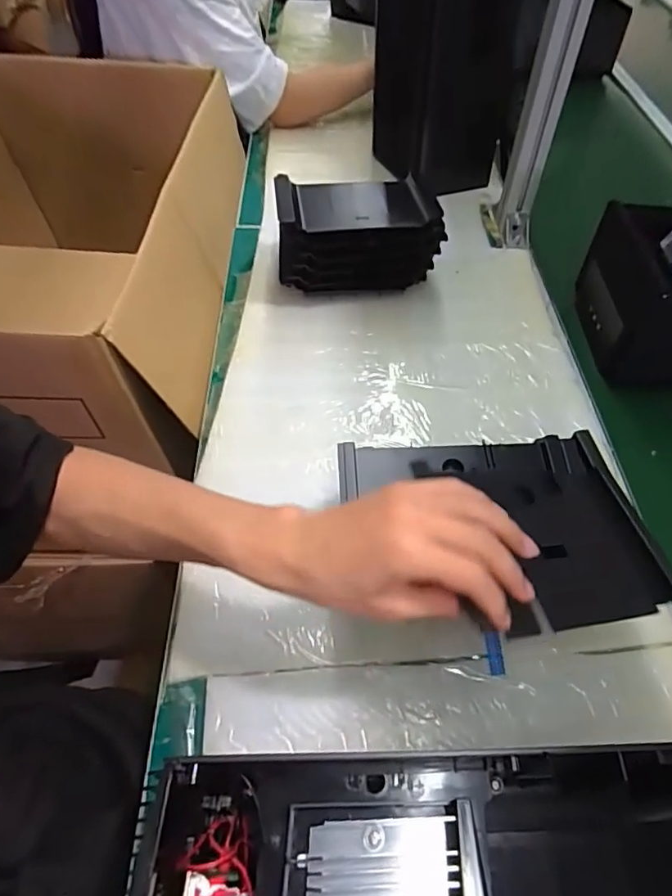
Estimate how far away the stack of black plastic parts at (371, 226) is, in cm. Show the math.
Edge pixels: (280, 235), (447, 235)
True size ≈ 21.2 cm
Size in the image = 447 - 280 = 167 px
Focal length ≈ 530 px
Distance from the camera = focal length · true size / size in the image = 530 · 21.2 / 167 = 67.3 cm
